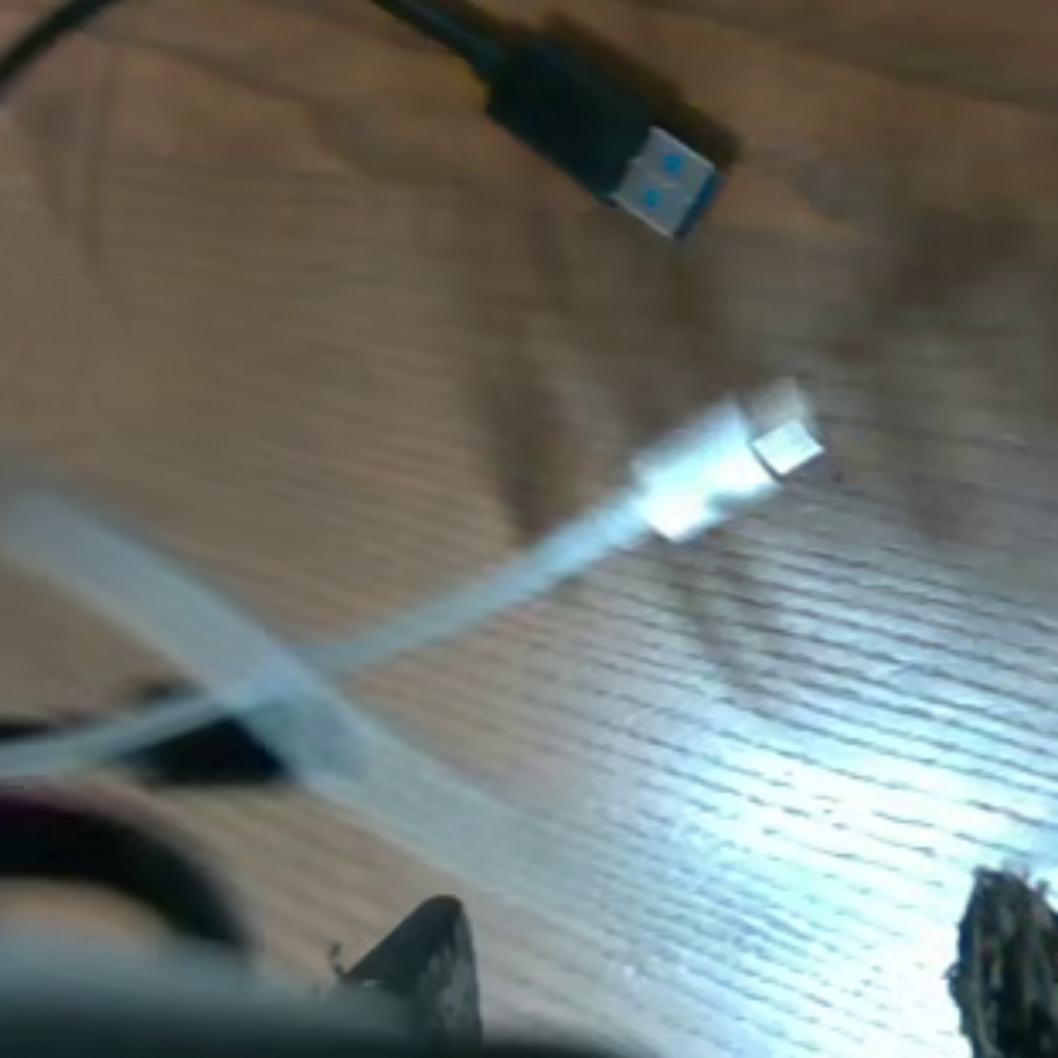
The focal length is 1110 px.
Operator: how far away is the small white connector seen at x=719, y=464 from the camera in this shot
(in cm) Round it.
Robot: 18 centimetres
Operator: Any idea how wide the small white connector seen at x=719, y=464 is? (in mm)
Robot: 16 millimetres
